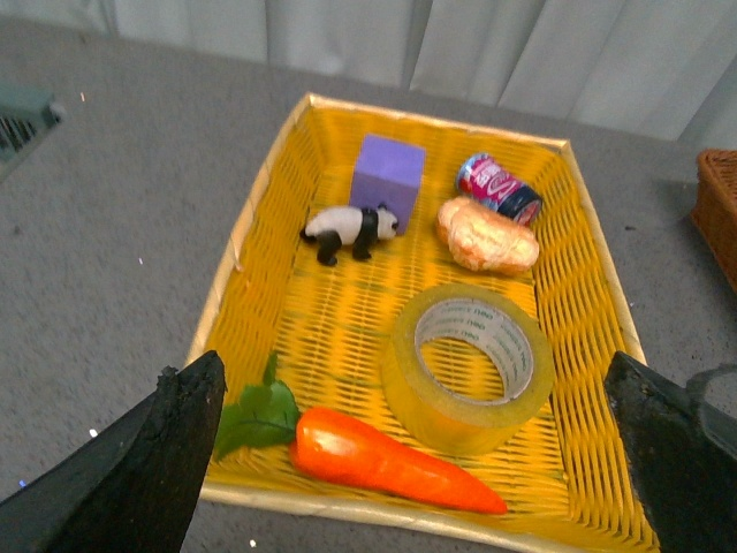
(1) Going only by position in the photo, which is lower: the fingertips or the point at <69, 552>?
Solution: the point at <69, 552>
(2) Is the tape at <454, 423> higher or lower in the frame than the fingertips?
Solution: lower
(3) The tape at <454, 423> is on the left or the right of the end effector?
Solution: right
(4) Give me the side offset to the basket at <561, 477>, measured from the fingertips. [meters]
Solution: right by 0.122 meters
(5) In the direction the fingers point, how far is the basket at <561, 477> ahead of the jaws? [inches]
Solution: 4.9 inches
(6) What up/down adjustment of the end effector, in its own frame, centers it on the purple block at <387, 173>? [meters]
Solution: down by 0.047 meters
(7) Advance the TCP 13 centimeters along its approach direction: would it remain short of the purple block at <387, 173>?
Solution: yes
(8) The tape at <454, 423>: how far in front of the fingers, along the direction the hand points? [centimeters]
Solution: 11.9 centimeters
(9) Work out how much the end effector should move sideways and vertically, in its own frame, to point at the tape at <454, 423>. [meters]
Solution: right by 0.042 meters and down by 0.144 meters
